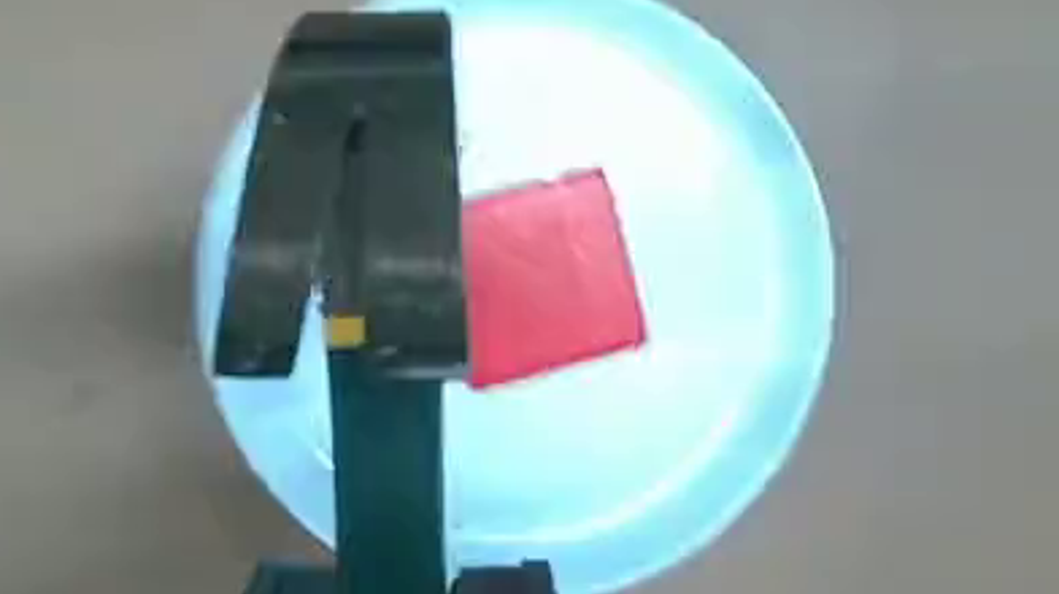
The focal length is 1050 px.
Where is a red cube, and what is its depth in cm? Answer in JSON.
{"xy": [549, 279], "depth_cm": 26.9}
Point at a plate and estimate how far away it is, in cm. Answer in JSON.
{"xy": [733, 168], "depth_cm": 31.7}
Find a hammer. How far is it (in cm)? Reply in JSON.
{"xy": [368, 360], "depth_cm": 10.4}
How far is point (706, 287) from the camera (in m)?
0.321
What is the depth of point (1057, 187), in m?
0.333
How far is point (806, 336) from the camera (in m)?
0.317
